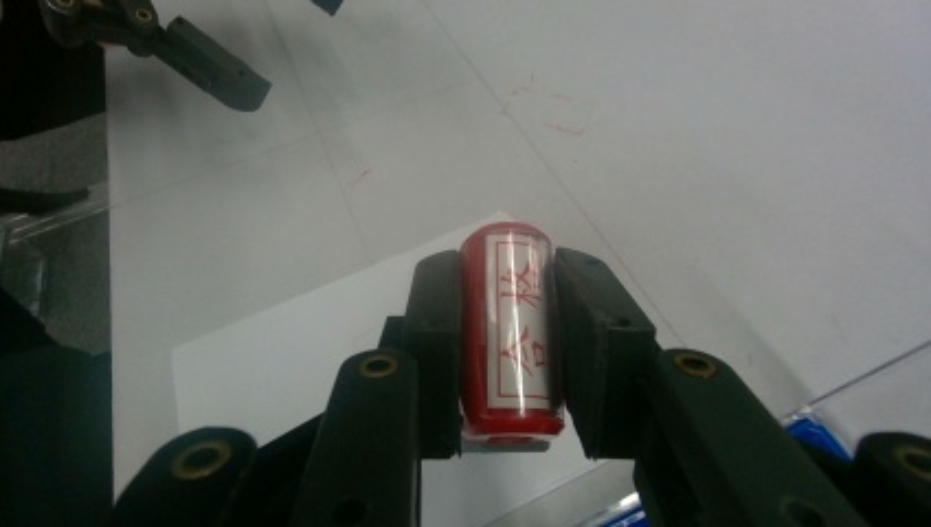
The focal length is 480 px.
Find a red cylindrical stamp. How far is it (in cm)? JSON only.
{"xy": [512, 394], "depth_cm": 8.2}
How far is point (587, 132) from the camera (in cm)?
23.1
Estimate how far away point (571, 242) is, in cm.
19.7
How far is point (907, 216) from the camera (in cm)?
19.2
